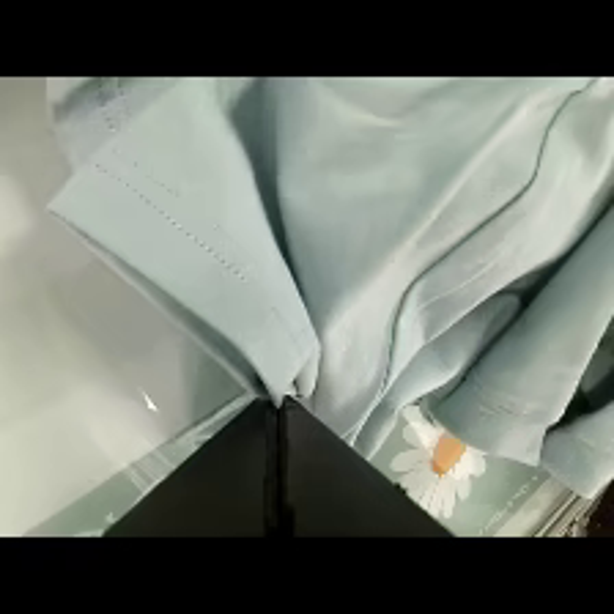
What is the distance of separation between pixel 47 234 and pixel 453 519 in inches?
13.37

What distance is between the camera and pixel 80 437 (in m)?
0.216

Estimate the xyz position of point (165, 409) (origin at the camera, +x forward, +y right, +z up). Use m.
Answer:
(0.236, -0.043, -0.033)

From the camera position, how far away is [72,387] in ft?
0.681

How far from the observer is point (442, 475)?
40.0 centimetres

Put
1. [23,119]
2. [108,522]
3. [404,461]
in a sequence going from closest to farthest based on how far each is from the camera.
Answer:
[23,119] < [108,522] < [404,461]

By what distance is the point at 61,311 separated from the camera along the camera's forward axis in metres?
0.196

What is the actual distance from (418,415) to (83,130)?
0.801ft

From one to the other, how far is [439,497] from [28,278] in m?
0.303

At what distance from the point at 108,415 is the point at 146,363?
0.070 feet

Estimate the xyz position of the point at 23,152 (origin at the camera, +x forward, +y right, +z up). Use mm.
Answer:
(173, -69, 44)

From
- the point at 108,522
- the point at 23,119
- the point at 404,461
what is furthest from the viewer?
the point at 404,461

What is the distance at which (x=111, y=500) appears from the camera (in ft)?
0.765

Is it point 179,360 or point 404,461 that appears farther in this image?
point 404,461

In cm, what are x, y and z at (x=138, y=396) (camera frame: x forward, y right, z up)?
(22.6, -5.1, -2.7)

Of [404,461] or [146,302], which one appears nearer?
[146,302]

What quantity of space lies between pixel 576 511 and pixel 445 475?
10.76 inches

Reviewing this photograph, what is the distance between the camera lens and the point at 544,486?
1.729 feet

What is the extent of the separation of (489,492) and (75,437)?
0.330 metres

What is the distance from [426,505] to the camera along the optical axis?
0.399 metres

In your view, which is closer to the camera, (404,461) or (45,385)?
(45,385)

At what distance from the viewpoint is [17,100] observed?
0.168m

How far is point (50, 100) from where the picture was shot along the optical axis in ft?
0.567
